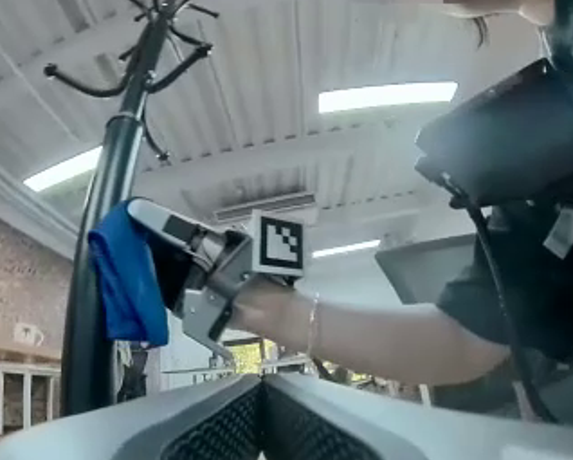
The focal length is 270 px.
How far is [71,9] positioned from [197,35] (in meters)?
1.01

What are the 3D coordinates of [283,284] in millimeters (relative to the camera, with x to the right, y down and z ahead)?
(-2, 57, 280)

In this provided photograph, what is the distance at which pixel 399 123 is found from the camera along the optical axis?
306.3 centimetres

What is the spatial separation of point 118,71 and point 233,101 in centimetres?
109.8

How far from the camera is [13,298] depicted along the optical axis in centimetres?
220.6

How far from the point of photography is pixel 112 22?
144.7 cm

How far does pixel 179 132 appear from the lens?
2631mm

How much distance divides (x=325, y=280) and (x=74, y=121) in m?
4.86

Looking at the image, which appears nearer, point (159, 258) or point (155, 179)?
point (159, 258)

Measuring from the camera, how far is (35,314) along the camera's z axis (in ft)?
8.13

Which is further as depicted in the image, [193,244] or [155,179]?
[155,179]

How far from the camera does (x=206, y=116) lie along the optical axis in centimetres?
253.8

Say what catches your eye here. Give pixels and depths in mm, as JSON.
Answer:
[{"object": "pole", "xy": [100, 291], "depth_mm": 205}]

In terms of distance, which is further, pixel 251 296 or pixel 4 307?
pixel 4 307

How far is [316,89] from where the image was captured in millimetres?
2499

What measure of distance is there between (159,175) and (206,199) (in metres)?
0.82

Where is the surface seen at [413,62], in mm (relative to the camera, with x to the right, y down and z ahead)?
(1282, -1645, 2358)

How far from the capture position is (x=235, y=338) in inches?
206.64
